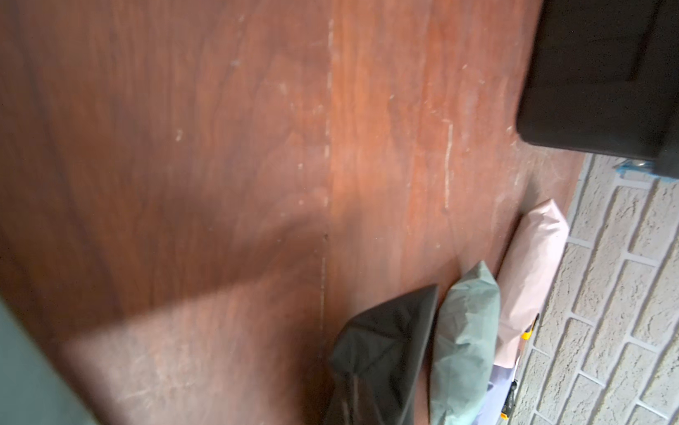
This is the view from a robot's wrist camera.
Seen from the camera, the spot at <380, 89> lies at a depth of 0.12 m.
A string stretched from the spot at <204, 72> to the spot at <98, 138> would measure 0.03 m.
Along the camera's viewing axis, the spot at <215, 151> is 0.09 m out.
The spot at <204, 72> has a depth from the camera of 0.08 m.
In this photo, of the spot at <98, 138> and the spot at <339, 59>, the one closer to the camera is the spot at <98, 138>.
